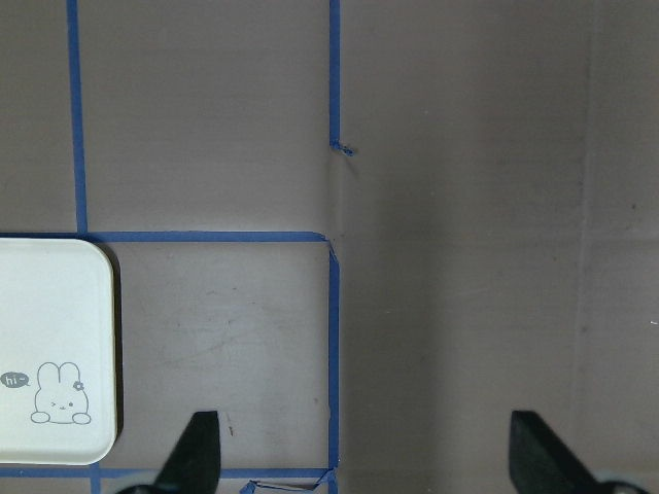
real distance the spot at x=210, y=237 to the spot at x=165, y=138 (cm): 10.2
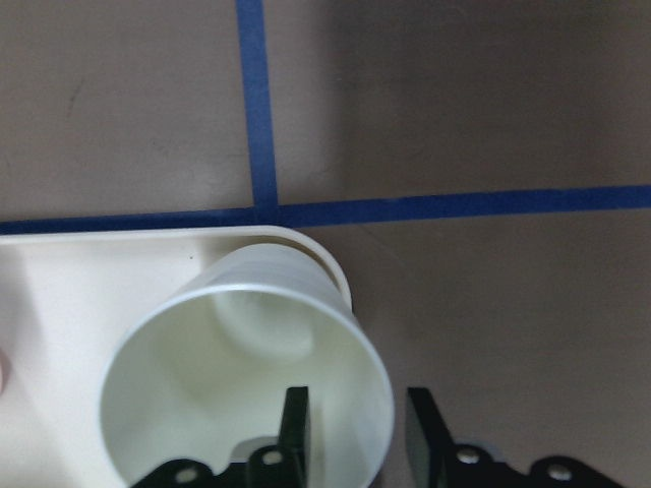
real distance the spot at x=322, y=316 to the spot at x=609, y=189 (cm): 13.3
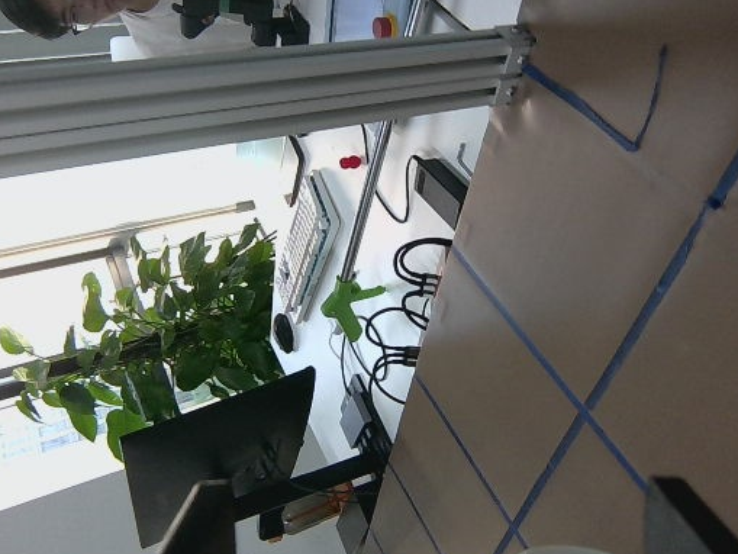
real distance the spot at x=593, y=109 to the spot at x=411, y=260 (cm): 45.6
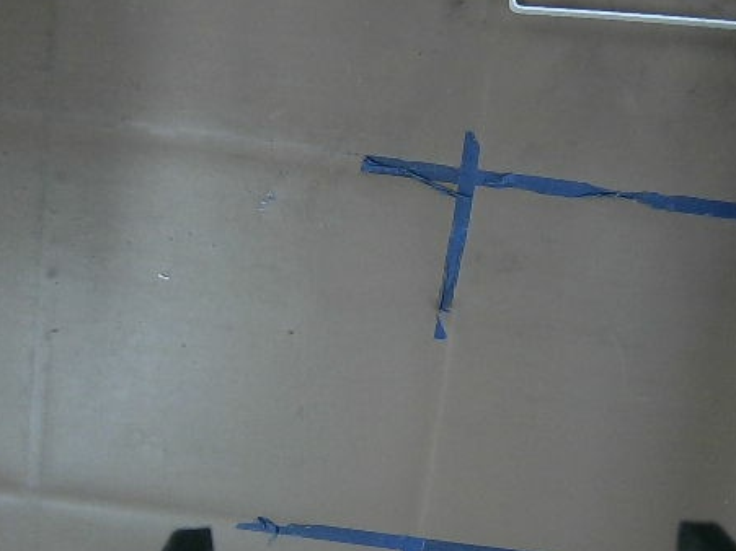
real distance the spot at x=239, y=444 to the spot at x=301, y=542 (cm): 7.8
